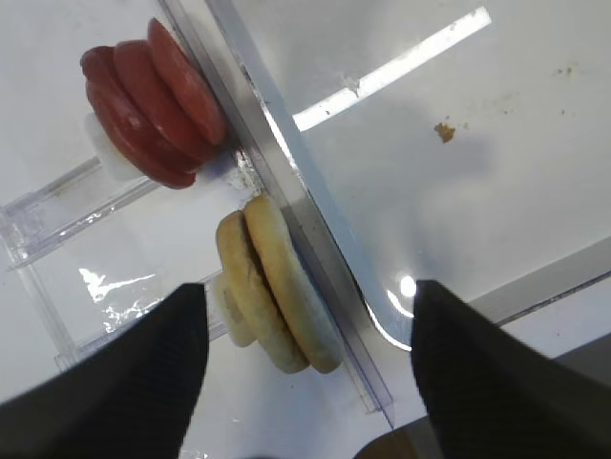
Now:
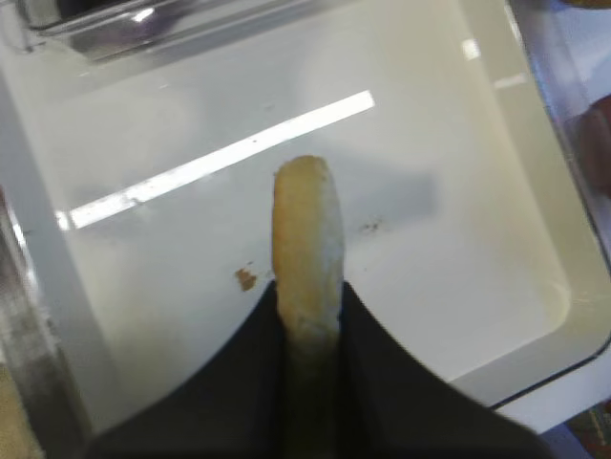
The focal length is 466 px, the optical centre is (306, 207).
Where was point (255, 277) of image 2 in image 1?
[454, 129]
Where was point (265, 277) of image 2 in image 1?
[463, 128]
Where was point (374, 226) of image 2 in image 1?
[568, 70]
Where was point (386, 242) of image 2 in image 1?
[580, 86]
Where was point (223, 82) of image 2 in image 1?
out of view
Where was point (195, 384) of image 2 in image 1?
on the gripper
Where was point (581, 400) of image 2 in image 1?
out of view
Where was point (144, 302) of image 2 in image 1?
[357, 160]
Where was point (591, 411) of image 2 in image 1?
out of view
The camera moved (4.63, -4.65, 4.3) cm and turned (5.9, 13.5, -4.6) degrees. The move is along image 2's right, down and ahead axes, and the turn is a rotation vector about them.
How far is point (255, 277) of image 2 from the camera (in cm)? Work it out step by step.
In image 1: (454, 129)
Lens distortion: small
Without the rotation = (454, 129) rotated by (-5.9, -13.5, 4.6) degrees = (342, 187)
Parallax in y = 187 - 277 = -90 px
Pixels from centre = 187 - 207 = -20 px
Depth = (focal length * move down - pixels from centre * move ahead) / parallax = (466 * (-4.65) - (-20) * 4.3) / (-90) = (-2166.9 - (-86)) / (-90) = -2080.9 / (-90) = 23.1 cm
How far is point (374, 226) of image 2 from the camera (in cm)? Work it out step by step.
In image 1: (568, 70)
Lens distortion: small
Without the rotation = (568, 70) rotated by (-5.9, -13.5, 4.6) degrees = (441, 146)
Parallax in y = 146 - 226 = -80 px
Pixels from centre = 146 - 207 = -61 px
Depth = (focal length * move down - pixels from centre * move ahead) / parallax = (466 * (-4.65) - (-61) * 4.3) / (-80) = (-2166.9 - (-262.3)) / (-80) = -1904.6 / (-80) = 23.8 cm
